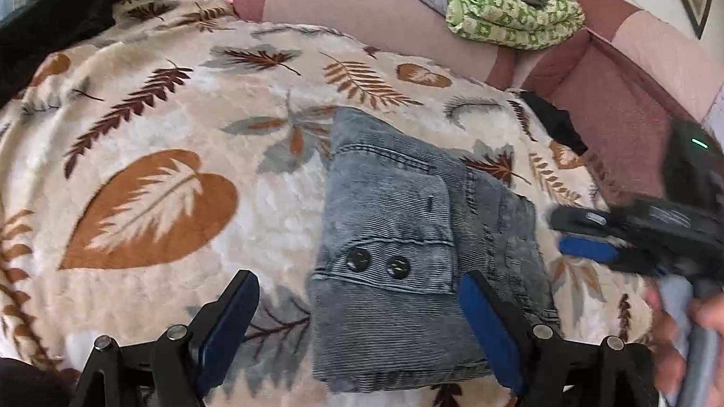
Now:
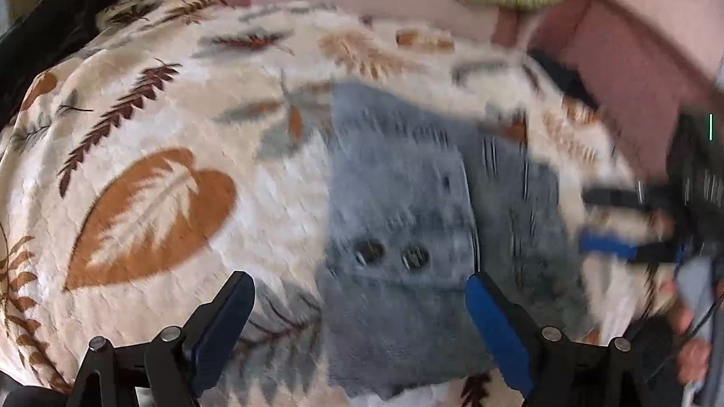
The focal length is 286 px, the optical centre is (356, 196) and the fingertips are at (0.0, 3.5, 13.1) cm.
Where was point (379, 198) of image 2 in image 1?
[369, 214]
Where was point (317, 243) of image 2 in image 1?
[310, 254]
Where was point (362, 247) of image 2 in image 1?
[352, 255]
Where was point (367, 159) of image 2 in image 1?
[360, 181]
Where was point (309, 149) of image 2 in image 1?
[308, 168]
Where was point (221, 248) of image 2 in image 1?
[220, 249]
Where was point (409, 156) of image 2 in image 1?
[398, 181]
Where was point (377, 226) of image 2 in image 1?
[366, 238]
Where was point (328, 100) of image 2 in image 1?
[328, 124]
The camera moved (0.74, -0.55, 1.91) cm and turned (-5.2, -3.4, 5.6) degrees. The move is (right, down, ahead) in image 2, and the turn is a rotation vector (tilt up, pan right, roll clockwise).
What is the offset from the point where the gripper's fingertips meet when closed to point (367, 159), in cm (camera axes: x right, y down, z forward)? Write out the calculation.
Match in image 1: (360, 181)
Lens distortion: small
Corrected for the turn = (360, 181) rotated by (5.2, 3.4, -5.6) degrees = (374, 154)
Disparity in x = 374 − 367 = 7 px, too small to triangulate
Estimated depth ≈ 17.6 cm
Right of the camera = (x − centre x) × depth ÷ focal length = (367 − 356) × 17.6 ÷ 286 = 0.7 cm
Down from the camera = (y − centre y) × depth ÷ focal length = (159 − 196) × 17.6 ÷ 286 = -2.3 cm
From the fingertips = (right, down, depth) − fingertips = (0.7, -2.3, 17.6) − (0.0, 3.5, 13.1) = (0.7, -5.8, 4.5) cm
Would the fingertips close on that exact spot? no
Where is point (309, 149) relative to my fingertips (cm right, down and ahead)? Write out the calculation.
Match in image 1: (308, 168)
Lens distortion: small
Corrected for the turn = (308, 168) rotated by (5.2, 3.4, -5.6) degrees = (321, 146)
Disparity in x = 321 − 309 = 12 px
Pixels from centre = 321 − 356 = -35 px
Depth = (focal length × move right − pixels from centre × move ahead) ÷ disparity = (286 × 0.74 − (-35) × 1.91) ÷ 12 = (211.64 − (-66.85)) ÷ 12 = 278.49 ÷ 12 = 23.2 cm
Right of the camera = (x − centre x) × depth ÷ focal length = (309 − 356) × 23.2 ÷ 286 = -3.8 cm
Down from the camera = (y − centre y) × depth ÷ focal length = (149 − 196) × 23.2 ÷ 286 = -3.8 cm
From the fingertips = (right, down, depth) − fingertips = (-3.8, -3.8, 23.2) − (0.0, 3.5, 13.1) = (-3.8, -7.3, 10.1) cm
Would the fingertips close on that exact spot? no
